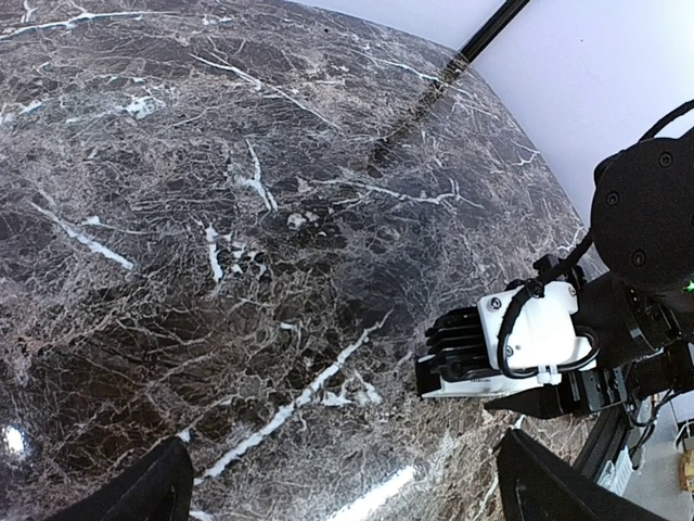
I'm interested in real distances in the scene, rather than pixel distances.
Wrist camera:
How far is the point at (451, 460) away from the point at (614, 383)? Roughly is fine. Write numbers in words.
one hundred thirty millimetres

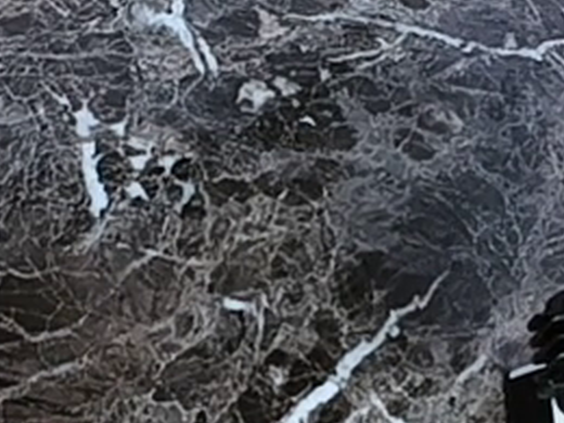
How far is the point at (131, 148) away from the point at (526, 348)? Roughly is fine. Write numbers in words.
one hundred sixty-eight millimetres

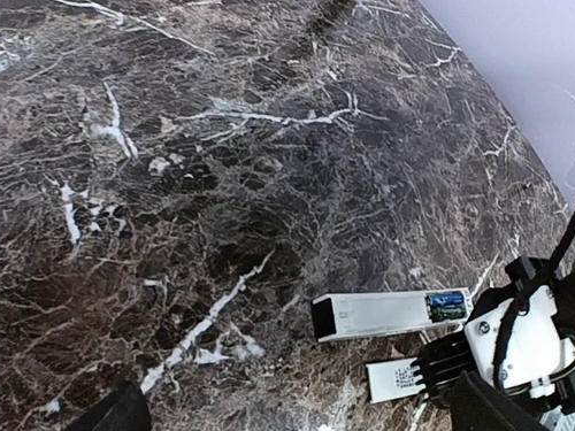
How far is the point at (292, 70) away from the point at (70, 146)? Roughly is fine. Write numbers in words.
two hundred twenty-four millimetres

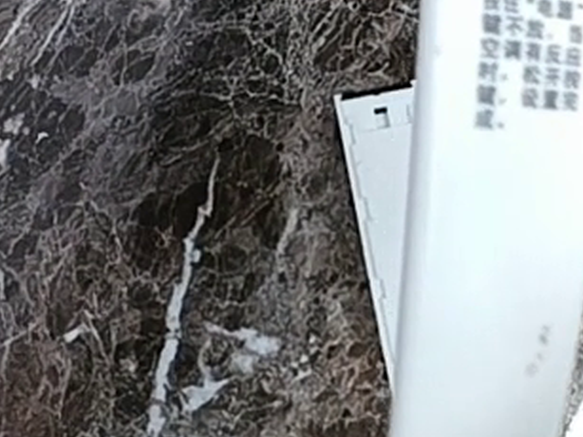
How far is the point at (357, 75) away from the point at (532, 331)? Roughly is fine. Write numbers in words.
one hundred seventy-two millimetres

